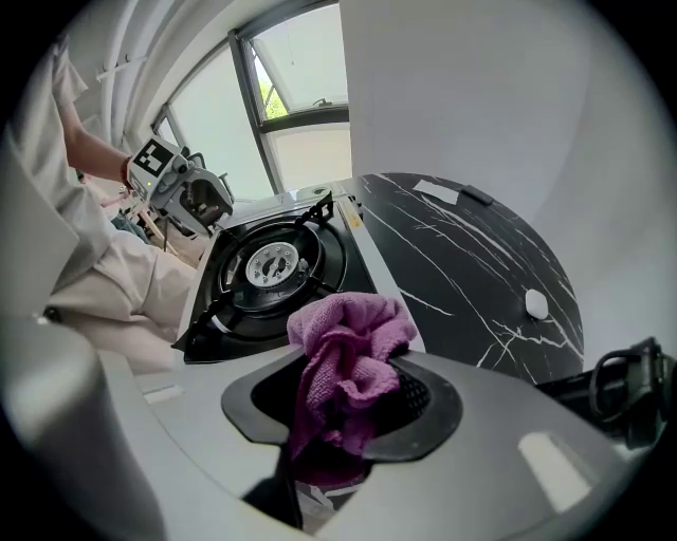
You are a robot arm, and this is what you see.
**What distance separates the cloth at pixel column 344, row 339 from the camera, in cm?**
8.4 centimetres

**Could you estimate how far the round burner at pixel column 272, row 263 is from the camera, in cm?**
19.3 centimetres

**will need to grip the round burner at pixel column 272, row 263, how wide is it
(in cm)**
7.0 centimetres

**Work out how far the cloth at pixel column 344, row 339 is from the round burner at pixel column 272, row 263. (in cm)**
14.8 centimetres

